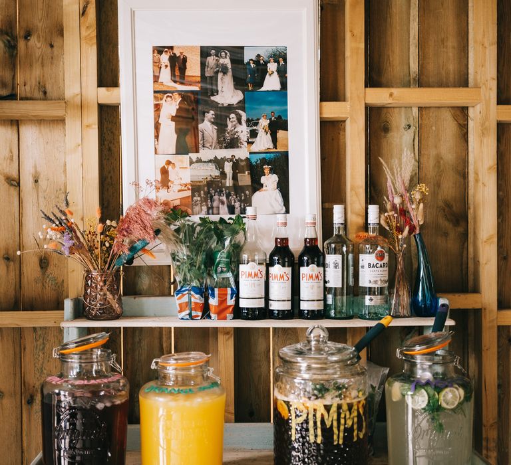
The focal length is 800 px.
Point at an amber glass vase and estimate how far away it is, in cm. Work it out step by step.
Pixel: (102, 295)
Opposite edges: (102, 272), (102, 319)
Apparent size = 319 − 272 = 47 px
Real size ≈ 13.0 cm
Depth = focal length × real size / apparent size = 800 × 13.0 / 47 = 221.3 cm
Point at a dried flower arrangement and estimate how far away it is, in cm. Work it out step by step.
Pixel: (401, 223)
Opposite edges: (400, 316), (405, 149)
Apparent size = √((405 − 400)² + (316 − 149)²) = 167 px
Real size ≈ 48.2 cm
Depth = focal length × real size / apparent size = 800 × 48.2 / 167 = 230.9 cm
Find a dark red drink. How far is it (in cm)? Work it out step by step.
Pixel: (281, 274)
Opposite edges: (280, 318), (281, 214)
Apparent size = √((281 − 280)² + (318 − 214)²) = 104 px
Real size ≈ 28.6 cm
Depth = focal length × real size / apparent size = 800 × 28.6 / 104 = 220.0 cm
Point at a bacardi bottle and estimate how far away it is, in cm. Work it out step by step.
Pixel: (372, 270)
Opposite edges: (372, 318), (374, 205)
Apparent size = √((374 − 372)² + (318 − 205)²) = 113 px
Real size ≈ 31.7 cm
Depth = focal length × real size / apparent size = 800 × 31.7 / 113 = 224.4 cm
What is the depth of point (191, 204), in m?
2.365
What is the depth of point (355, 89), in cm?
236.9
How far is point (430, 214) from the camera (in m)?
2.453
